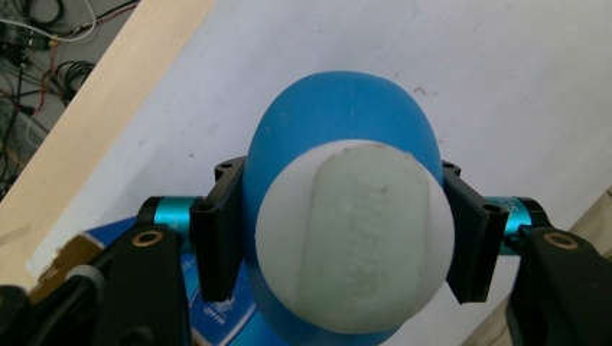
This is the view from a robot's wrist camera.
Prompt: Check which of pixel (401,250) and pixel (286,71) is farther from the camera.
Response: Pixel (286,71).

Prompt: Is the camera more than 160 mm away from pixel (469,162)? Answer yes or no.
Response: Yes.

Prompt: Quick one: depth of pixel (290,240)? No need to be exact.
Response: Around 65 mm.

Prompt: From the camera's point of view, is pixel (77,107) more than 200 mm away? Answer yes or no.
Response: Yes.

